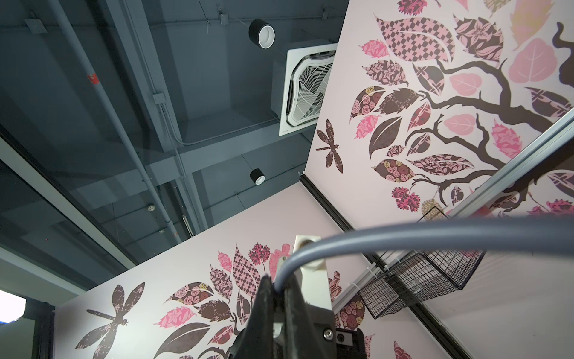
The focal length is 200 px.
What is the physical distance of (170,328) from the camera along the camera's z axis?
2.164ft

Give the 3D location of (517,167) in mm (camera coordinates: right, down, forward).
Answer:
(463, -9, 391)

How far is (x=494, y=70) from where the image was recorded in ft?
1.316

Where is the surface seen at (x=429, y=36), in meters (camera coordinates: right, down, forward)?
(0.350, -0.297, 0.468)

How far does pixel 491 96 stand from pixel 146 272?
113.5 centimetres

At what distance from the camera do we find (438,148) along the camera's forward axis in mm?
527

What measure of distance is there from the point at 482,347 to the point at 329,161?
724mm

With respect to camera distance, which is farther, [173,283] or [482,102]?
[173,283]

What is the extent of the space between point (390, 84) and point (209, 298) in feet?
2.899

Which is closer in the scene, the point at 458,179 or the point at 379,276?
the point at 458,179

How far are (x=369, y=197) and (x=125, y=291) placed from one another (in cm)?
95.6

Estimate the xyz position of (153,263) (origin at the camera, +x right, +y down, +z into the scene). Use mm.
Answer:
(-498, 335, 792)

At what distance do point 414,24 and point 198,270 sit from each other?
99.1cm

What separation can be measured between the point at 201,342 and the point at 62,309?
489 mm

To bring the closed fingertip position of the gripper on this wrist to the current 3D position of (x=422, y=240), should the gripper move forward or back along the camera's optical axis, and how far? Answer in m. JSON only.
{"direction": "back", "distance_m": 0.049}

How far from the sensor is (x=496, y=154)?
1.439 ft

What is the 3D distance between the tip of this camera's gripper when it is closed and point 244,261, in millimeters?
790

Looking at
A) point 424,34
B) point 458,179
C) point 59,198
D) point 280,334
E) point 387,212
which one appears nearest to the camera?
point 280,334

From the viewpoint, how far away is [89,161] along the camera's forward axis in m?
2.354

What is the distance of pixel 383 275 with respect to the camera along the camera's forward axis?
78.2 centimetres

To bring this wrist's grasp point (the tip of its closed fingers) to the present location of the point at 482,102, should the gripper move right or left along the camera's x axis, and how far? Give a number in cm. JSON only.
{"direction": "right", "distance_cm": 43.6}

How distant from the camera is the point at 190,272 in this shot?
2.557ft

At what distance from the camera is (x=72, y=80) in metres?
2.027

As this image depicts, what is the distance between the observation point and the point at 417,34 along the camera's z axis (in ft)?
1.589

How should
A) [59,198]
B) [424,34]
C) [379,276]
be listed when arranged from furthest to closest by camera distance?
[59,198], [379,276], [424,34]

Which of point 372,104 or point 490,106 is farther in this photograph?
point 372,104

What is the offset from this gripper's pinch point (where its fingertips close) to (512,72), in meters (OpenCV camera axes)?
(0.445, -0.229, 0.288)
